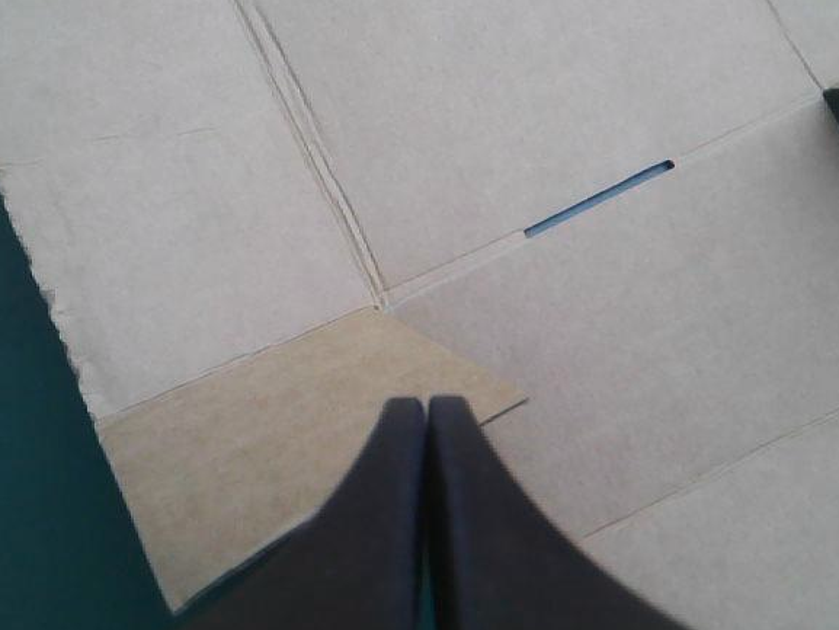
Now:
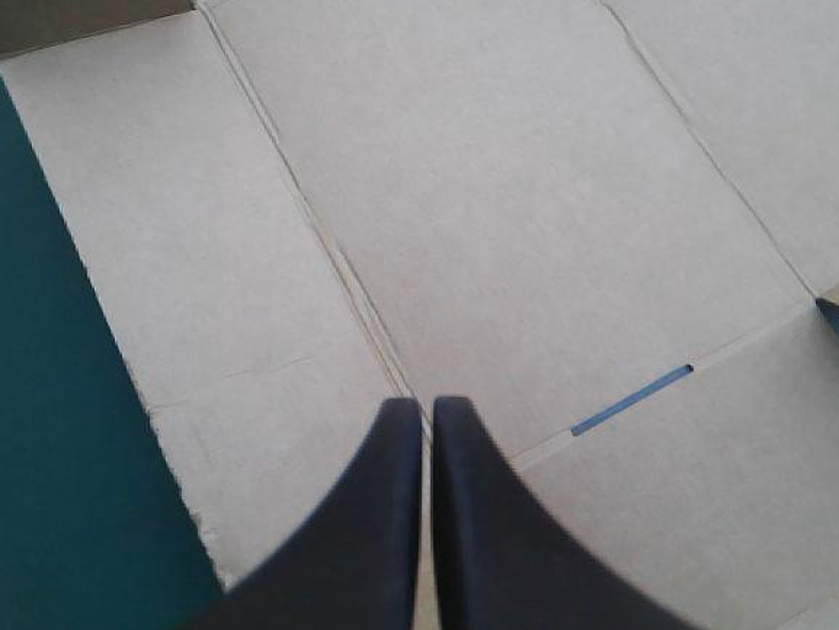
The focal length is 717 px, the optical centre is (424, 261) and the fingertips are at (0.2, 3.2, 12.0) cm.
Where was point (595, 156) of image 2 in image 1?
out of view
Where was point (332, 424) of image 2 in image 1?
[233, 206]
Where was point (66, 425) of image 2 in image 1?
out of view
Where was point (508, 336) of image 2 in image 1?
[458, 122]
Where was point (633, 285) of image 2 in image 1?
[611, 68]
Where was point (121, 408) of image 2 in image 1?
out of view
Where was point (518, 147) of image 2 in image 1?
out of view
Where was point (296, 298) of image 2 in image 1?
[197, 58]
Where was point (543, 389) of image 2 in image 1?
[495, 184]
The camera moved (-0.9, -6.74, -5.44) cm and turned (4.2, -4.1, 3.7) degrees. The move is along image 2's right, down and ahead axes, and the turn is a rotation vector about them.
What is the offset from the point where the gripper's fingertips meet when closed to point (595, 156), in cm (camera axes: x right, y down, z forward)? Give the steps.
Same point in image 1: out of view, so can't triangulate
Depth ≈ 33.2 cm
Right of the camera = (x - centre x) · depth / focal length = (595 - 424) · 33.2 / 717 = 7.9 cm
Down from the camera = (y - centre y) · depth / focal length = (156 - 261) · 33.2 / 717 = -4.9 cm
Offset = (right, down, depth) - fingertips = (7.9, -4.9, 33.2) - (0.2, 3.2, 12.0) = (7.7, -8.1, 21.2) cm
Would the fingertips close on that exact spot? no
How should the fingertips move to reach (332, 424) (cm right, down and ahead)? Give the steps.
Same point in image 1: (233, 206)
Lens distortion: small
With the camera's turn undone = (233, 206) rotated by (-4.2, 4.1, -3.7) degrees = (286, 270)
Parallax in y = 270 - 424 = -154 px
Pixels from centre = 270 - 261 = 9 px
Depth = (focal length · move down - pixels from centre · move ahead) / parallax = (717 · (-6.74) - 9 · (-5.44)) / (-154) = (-4832.58 - (-48.96)) / (-154) = -4783.62 / (-154) = 31.1 cm
Right of the camera = (x - centre x) · depth / focal length = (332 - 424) · 31.1 / 717 = -4.0 cm
Down from the camera = (y - centre y) · depth / focal length = (424 - 261) · 31.1 / 717 = 7.1 cm
Offset = (right, down, depth) - fingertips = (-4.0, 7.1, 31.1) - (0.2, 3.2, 12.0) = (-4.2, 3.9, 19.1) cm
Would the fingertips close on that exact spot? no
